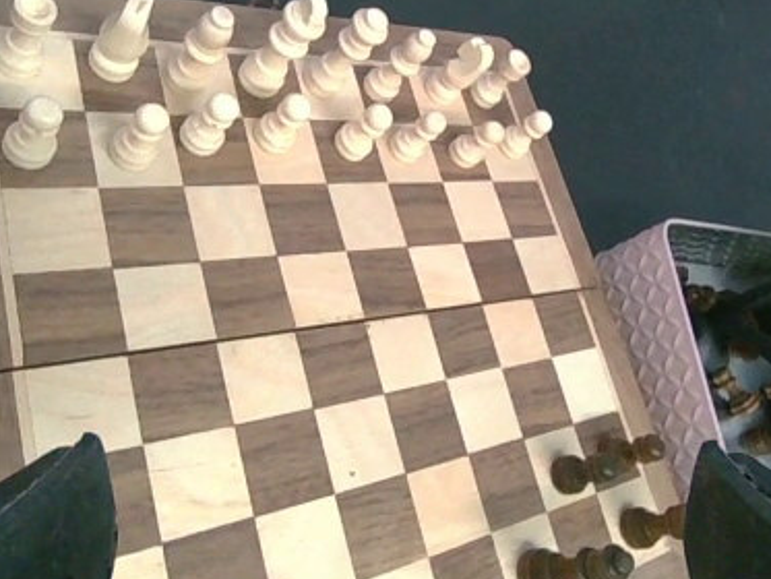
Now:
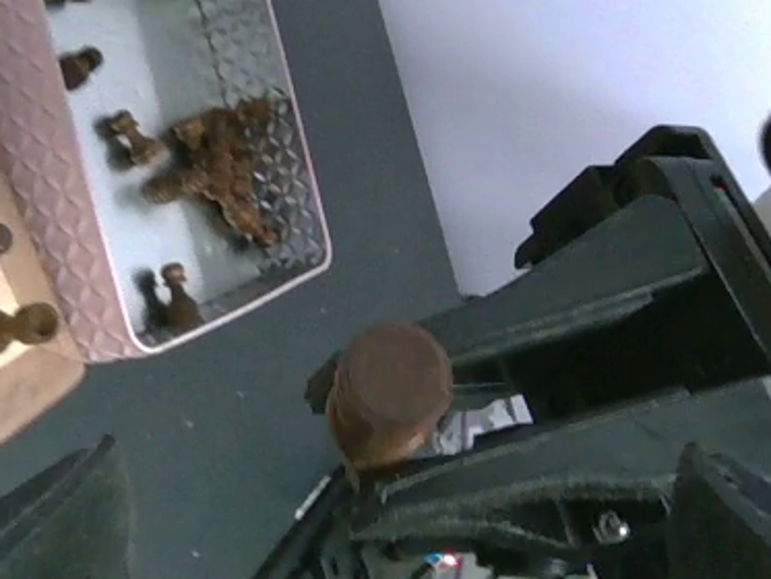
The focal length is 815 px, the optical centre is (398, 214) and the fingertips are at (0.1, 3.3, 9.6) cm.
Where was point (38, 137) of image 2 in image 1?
[670, 378]
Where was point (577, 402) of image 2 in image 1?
out of view
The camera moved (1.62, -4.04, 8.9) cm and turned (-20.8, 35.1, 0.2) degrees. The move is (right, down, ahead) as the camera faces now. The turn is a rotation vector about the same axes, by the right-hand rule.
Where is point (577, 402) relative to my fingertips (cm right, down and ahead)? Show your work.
Same point in image 1: out of view, so can't triangulate
Depth ≈ 19.0 cm
Right of the camera = (x - centre x) · depth / focal length = (577 - 398) · 19.0 / 815 = 4.2 cm
Down from the camera = (y - centre y) · depth / focal length = (402 - 214) · 19.0 / 815 = 4.4 cm
Offset = (right, down, depth) - fingertips = (4.2, 4.4, 19.0) - (0.1, 3.3, 9.6) = (4.1, 1.1, 9.4) cm
Between the fingers? no
